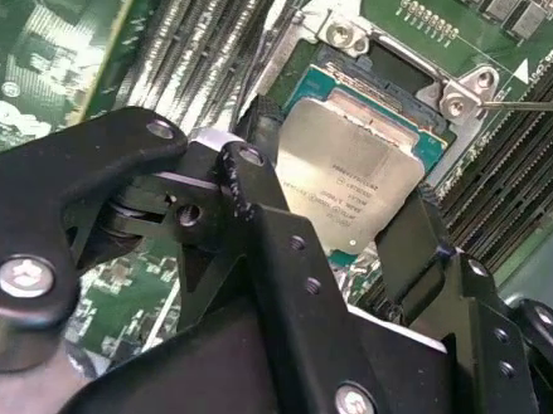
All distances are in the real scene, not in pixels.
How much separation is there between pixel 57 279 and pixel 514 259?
182mm

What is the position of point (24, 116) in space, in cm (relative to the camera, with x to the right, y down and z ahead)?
(-9.0, -3.3, 18.3)

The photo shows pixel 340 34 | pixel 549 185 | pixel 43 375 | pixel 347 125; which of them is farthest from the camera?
pixel 549 185

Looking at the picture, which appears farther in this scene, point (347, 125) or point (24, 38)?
point (24, 38)

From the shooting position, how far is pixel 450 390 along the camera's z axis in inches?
3.33

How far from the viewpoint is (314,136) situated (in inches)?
5.46

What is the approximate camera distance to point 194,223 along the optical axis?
0.110 m

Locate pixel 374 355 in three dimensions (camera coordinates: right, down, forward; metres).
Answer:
(0.017, 0.025, 0.083)

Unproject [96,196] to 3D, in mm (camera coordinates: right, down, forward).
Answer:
(-31, -2, 89)

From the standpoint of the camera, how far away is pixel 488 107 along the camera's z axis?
0.169 meters

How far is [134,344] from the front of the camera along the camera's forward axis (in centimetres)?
23.2

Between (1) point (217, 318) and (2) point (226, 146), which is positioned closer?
(1) point (217, 318)

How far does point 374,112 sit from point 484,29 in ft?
0.177

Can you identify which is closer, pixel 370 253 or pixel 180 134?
pixel 180 134

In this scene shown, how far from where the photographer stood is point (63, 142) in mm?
90

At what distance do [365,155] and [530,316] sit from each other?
0.059 metres

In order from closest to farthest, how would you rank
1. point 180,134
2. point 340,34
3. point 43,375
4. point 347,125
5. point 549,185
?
point 43,375
point 180,134
point 347,125
point 340,34
point 549,185

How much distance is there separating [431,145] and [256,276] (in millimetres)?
85

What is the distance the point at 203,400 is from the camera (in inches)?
2.49

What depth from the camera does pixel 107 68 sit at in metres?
0.145

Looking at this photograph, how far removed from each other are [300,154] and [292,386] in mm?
85

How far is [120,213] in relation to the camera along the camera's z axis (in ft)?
0.335

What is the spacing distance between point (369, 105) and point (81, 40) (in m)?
0.100
